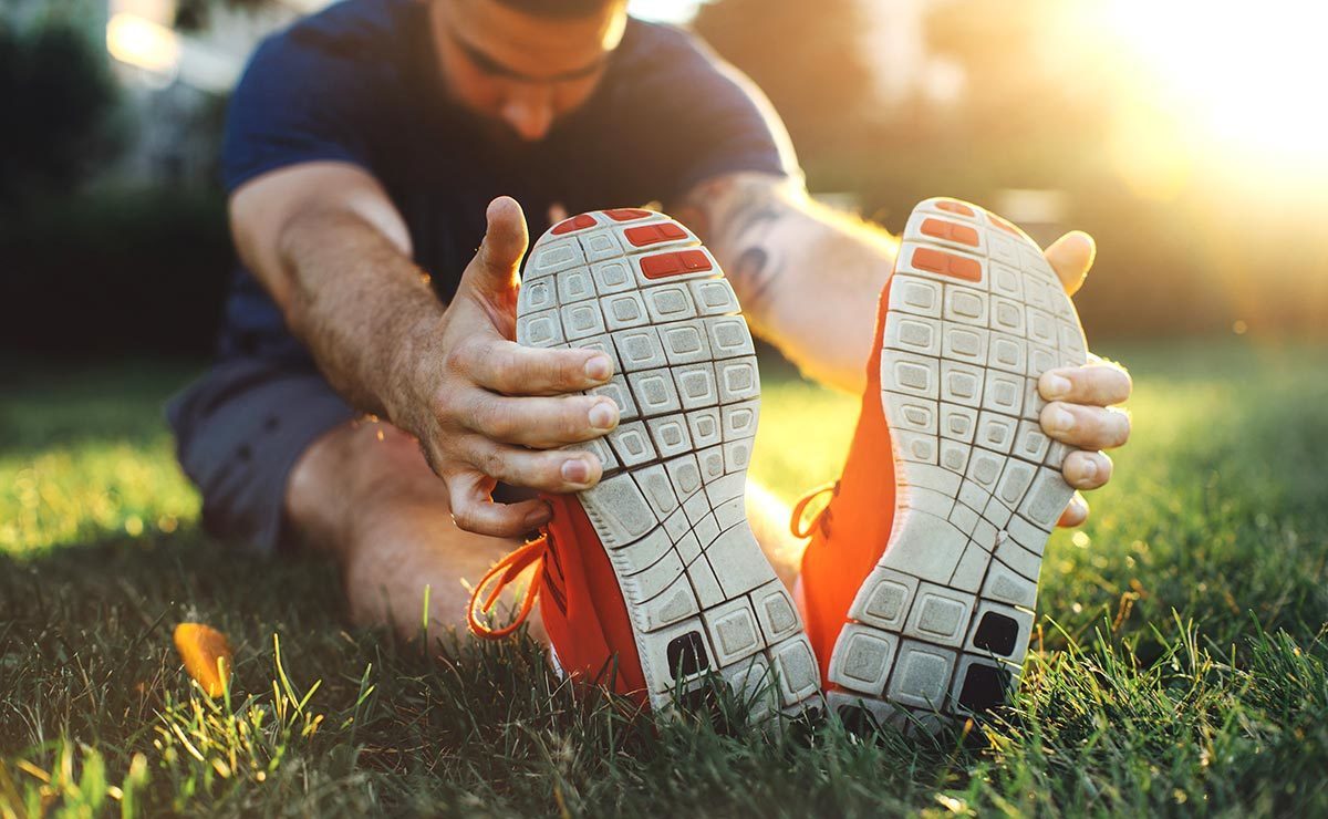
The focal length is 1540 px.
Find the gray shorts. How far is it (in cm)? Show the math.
Location: (250, 441)
Edge pixels: (220, 538), (275, 361)
Apparent size = sqrt((275 - 220)**2 + (538 - 361)**2) = 185 px
Actual size ~ 15.6 cm
Depth = focal length * actual size / apparent size = 1540 * 15.6 / 185 = 129.9 cm
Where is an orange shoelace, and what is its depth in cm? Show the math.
Location: (504, 581)
Edge pixels: (474, 634), (546, 534)
Apparent size = sqrt((546 - 474)**2 + (634 - 534)**2) = 123 px
Actual size ~ 7.3 cm
Depth = focal length * actual size / apparent size = 1540 * 7.3 / 123 = 91.4 cm
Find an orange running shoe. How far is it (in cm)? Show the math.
Location: (944, 478)
Edge pixels: (896, 721), (992, 215)
Apparent size = sqrt((992 - 896)**2 + (721 - 215)**2) = 515 px
Actual size ~ 28.9 cm
Depth = focal length * actual size / apparent size = 1540 * 28.9 / 515 = 86.4 cm
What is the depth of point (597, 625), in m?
0.85
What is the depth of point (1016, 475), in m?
0.86
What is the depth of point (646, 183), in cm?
142.1
